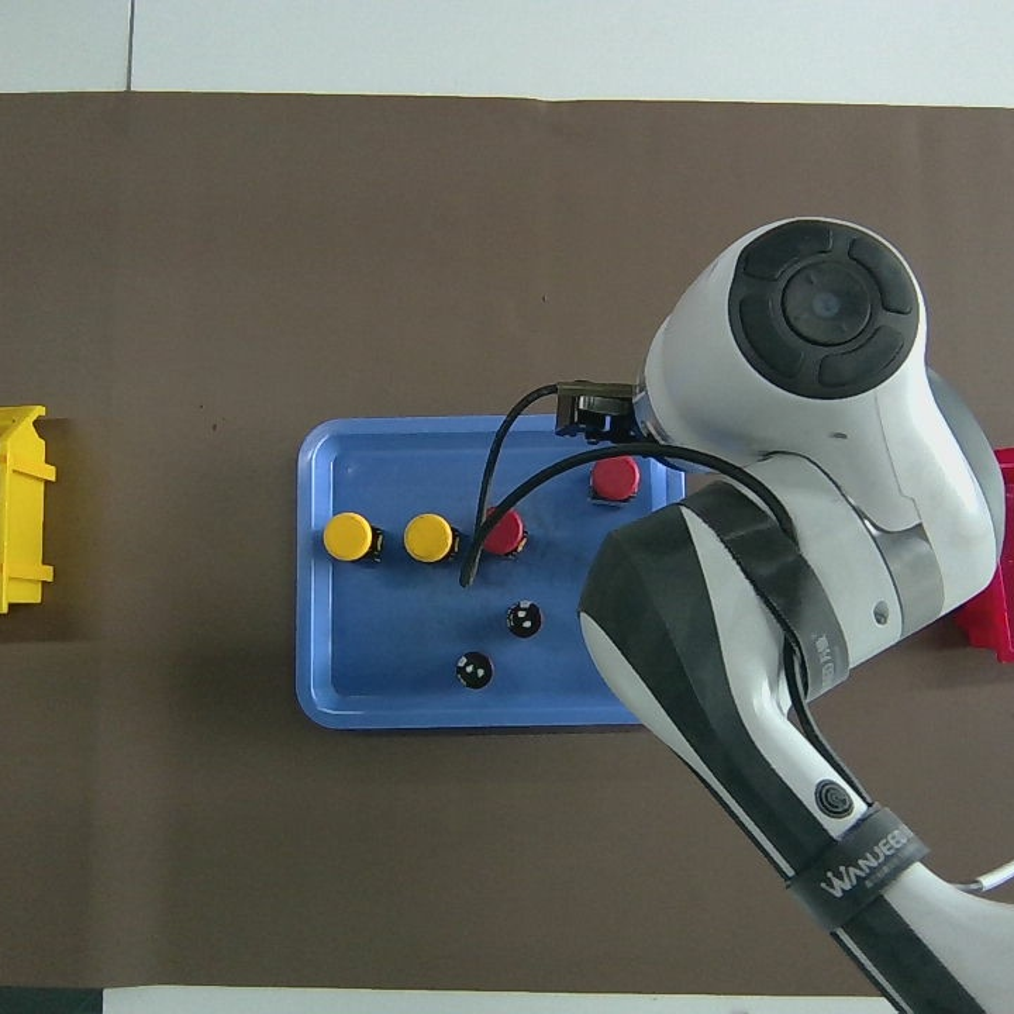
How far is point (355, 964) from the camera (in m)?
0.813
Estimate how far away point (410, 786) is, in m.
0.834
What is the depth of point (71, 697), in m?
0.839
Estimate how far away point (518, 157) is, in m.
0.891
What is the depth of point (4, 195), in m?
0.886
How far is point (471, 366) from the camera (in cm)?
87.7
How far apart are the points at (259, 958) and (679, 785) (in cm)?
38.5
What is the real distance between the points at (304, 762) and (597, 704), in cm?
26.0
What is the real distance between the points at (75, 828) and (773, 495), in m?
0.706
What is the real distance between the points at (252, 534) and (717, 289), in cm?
60.0
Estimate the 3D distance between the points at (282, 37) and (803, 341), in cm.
77.0
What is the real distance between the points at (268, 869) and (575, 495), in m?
0.414
